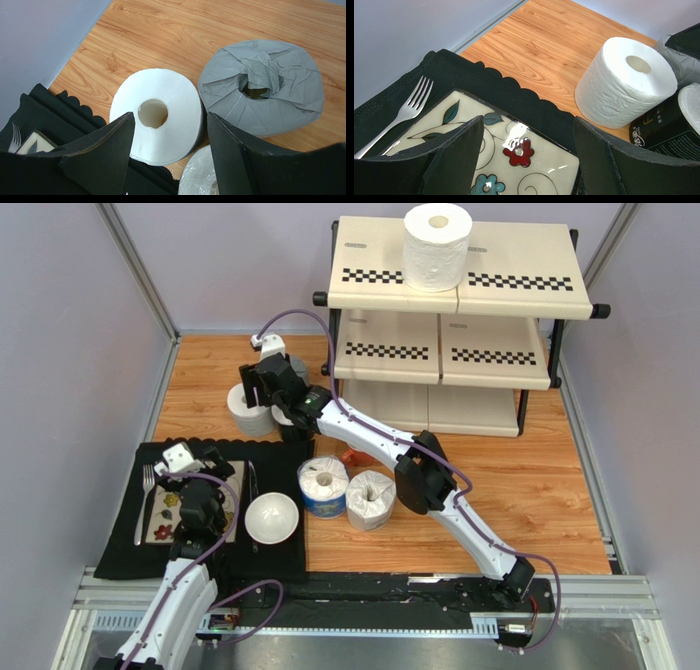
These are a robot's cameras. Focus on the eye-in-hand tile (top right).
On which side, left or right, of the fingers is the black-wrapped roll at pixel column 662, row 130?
Right.
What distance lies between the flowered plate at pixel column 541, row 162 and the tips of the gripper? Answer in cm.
10.0 cm.
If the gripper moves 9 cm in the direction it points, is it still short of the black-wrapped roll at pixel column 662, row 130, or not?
No.
